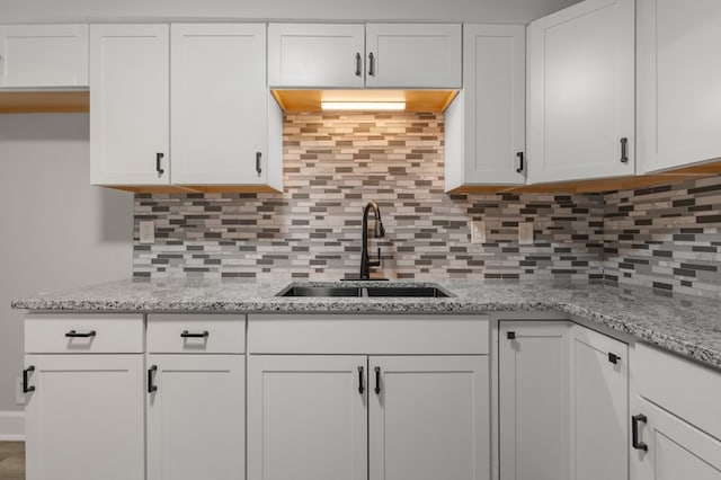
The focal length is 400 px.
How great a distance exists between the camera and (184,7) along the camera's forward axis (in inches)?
78.2

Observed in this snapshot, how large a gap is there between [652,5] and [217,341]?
2.07m

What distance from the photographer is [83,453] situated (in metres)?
1.56

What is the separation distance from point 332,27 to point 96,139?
125 centimetres

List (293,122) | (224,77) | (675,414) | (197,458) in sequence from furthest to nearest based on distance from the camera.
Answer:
1. (293,122)
2. (224,77)
3. (197,458)
4. (675,414)

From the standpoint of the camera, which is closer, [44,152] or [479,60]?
[479,60]

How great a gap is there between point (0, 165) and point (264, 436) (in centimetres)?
226

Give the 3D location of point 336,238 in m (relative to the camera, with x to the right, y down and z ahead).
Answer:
(-0.14, -0.01, 2.24)

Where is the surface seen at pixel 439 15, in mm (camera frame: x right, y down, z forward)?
(398, -1125, 1982)

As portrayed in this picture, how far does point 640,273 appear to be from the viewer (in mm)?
1943

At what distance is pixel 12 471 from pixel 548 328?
8.85 feet

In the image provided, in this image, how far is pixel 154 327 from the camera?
1563 mm

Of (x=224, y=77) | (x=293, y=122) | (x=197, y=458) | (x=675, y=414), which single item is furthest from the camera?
(x=293, y=122)

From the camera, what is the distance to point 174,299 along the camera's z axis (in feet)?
5.12

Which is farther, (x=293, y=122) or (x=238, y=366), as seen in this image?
(x=293, y=122)

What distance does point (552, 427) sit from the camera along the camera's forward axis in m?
1.54

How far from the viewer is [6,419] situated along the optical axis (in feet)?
7.62

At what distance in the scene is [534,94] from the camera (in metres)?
1.87

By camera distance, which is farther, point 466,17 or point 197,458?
point 466,17

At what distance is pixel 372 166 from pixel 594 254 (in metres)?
1.34

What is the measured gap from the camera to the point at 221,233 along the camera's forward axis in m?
2.24

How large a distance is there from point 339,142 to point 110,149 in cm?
114

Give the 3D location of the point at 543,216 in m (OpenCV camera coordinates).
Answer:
(1.03, -0.13, 2.24)
